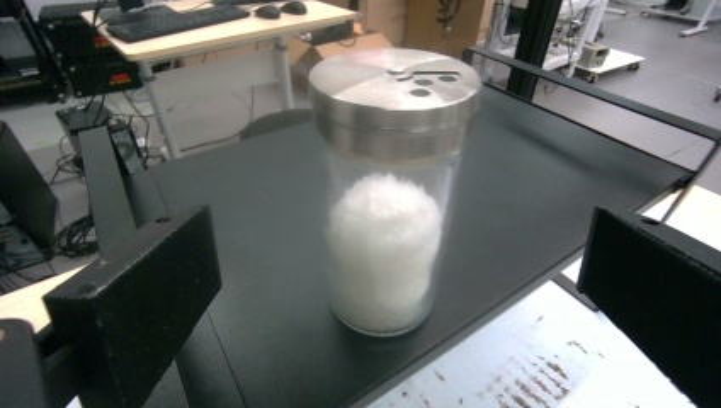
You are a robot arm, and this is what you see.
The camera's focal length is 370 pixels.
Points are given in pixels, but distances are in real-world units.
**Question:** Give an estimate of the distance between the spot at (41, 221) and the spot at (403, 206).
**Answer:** 5.4 feet

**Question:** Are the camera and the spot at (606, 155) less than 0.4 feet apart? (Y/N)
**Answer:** N

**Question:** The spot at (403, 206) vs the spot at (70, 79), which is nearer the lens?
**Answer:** The spot at (403, 206)

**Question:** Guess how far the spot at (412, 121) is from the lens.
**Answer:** 0.3 feet

